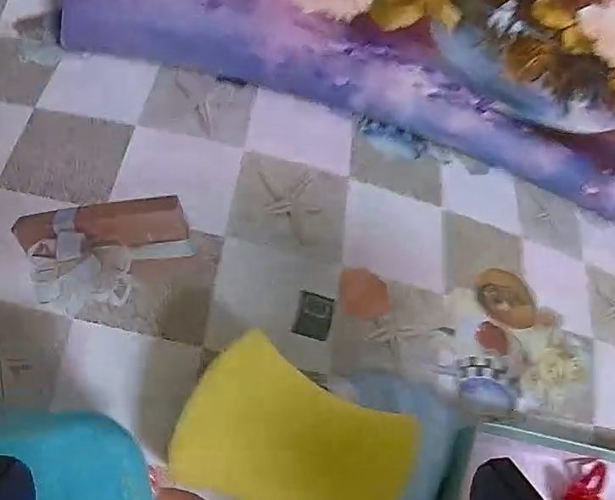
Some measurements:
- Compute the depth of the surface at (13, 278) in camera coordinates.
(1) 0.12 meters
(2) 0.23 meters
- 2
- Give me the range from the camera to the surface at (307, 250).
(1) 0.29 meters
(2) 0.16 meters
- 1
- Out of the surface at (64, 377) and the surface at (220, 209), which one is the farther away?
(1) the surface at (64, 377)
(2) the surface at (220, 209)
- 2
